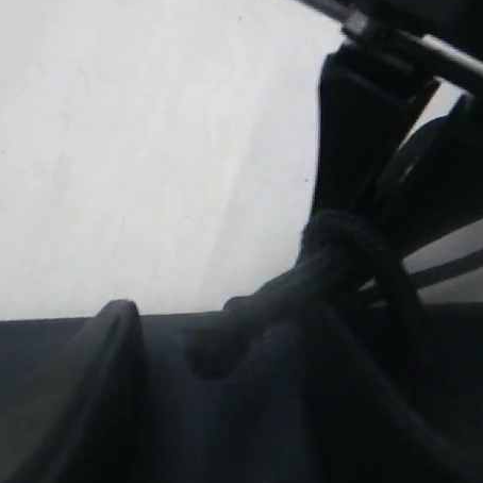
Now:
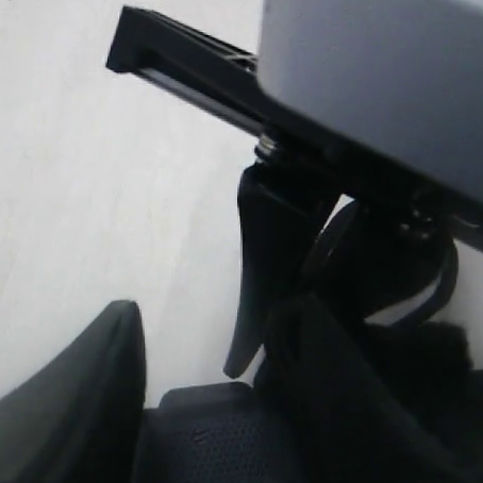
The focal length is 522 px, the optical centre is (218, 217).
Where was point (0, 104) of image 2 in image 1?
[55, 16]
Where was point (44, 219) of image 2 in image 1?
[99, 134]
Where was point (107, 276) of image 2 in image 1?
[163, 193]
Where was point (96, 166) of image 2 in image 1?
[152, 82]
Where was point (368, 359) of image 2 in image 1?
on the gripper
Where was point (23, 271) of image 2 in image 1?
[78, 185]
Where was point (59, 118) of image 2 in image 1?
[114, 31]
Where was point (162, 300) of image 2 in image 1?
[218, 220]
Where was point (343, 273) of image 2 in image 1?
[436, 177]
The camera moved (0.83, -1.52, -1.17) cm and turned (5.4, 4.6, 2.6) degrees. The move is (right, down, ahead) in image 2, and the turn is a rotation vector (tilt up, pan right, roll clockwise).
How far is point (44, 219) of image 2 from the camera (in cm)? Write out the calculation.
Same point in image 1: (99, 134)
Lens distortion: small
Without the rotation = (99, 134) rotated by (-5.4, -4.6, -2.6) degrees = (53, 189)
Shift in y = 189 - 219 = -30 px
Pixels from centre = 189 - 217 = -28 px
Depth = (focal length * move down - pixels from centre * move ahead) / shift = (522 * (-1.52) - (-28) * (-1.17)) / (-30) = (-793.44 - 32.76) / (-30) = -826.2 / (-30) = 27.5 cm
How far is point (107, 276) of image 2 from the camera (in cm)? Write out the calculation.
Same point in image 1: (163, 193)
Lens distortion: small
Without the rotation = (163, 193) rotated by (-5.4, -4.6, -2.6) degrees = (120, 246)
Shift in y = 246 - 276 = -30 px
Pixels from centre = 246 - 217 = 29 px
Depth = (focal length * move down - pixels from centre * move ahead) / shift = (522 * (-1.52) - 29 * (-1.17)) / (-30) = (-793.44 - (-33.93)) / (-30) = -759.51 / (-30) = 25.3 cm
